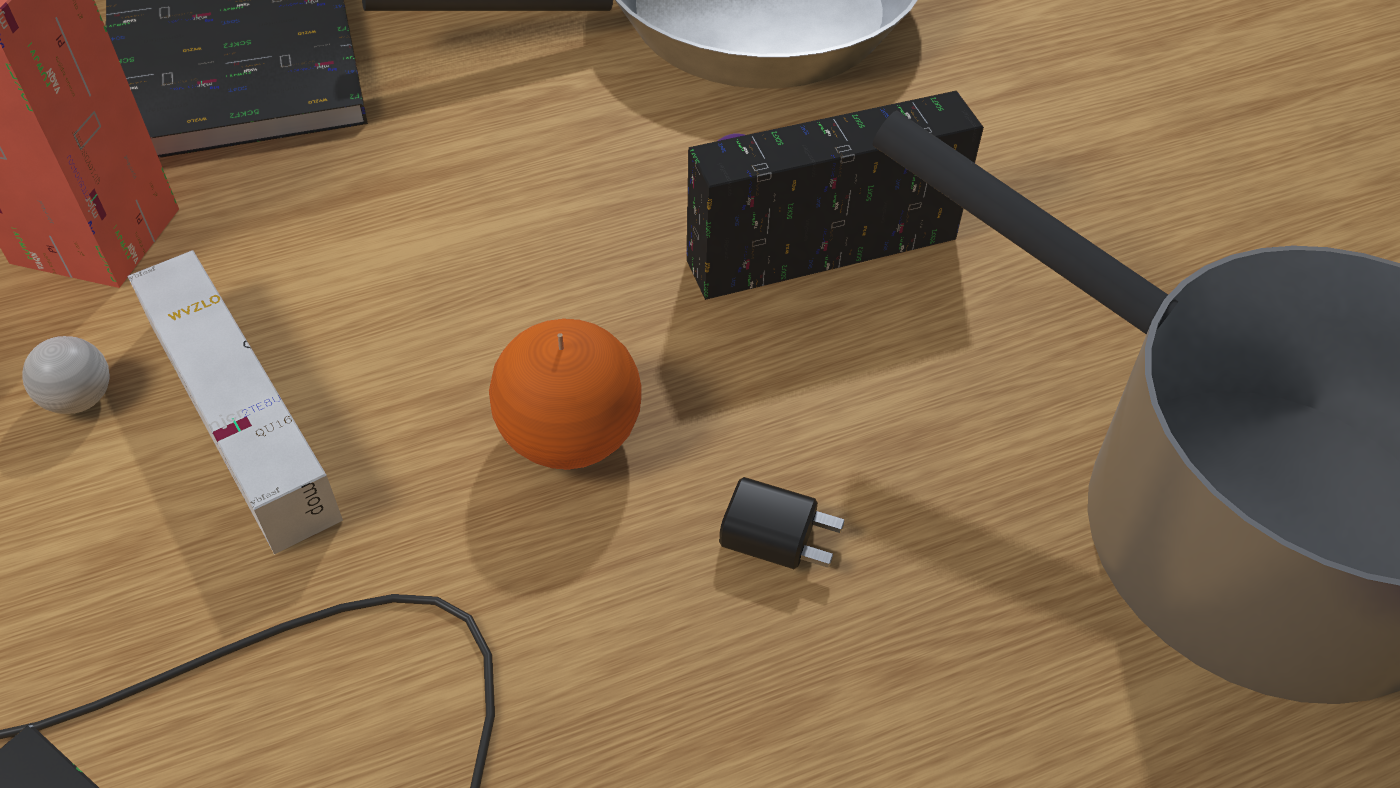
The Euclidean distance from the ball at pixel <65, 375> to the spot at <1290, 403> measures 26.7 inches.
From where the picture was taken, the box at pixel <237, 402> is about 26.0 inches away.
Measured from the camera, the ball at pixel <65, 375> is 26.7 inches away.
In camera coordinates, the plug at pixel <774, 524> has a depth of 25.3 inches.
